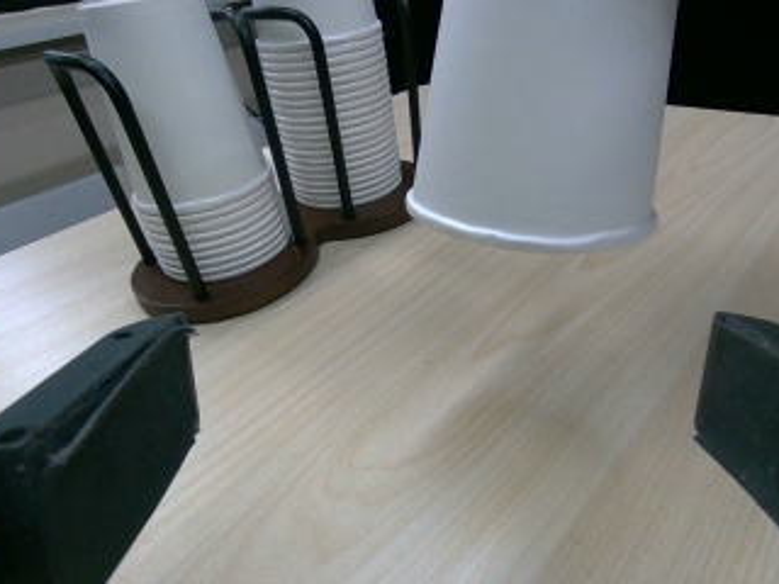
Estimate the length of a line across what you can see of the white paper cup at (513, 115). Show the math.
Real span ≈ 6.2 cm
Endpoints: (430, 108), (661, 130)
Apparent span = √((661 - 430)² + (130 - 108)²) = 232 px
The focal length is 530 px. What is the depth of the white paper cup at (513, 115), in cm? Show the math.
Distance = focal length · real span / apparent span = 530 · 6.2 / 232 = 14.2 cm
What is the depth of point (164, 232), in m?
0.27
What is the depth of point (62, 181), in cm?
147.3
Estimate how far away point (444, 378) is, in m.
0.22
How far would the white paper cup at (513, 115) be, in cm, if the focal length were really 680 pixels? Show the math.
Distance = focal length · real span / apparent span = 680 · 6.2 / 232 = 18.2 cm
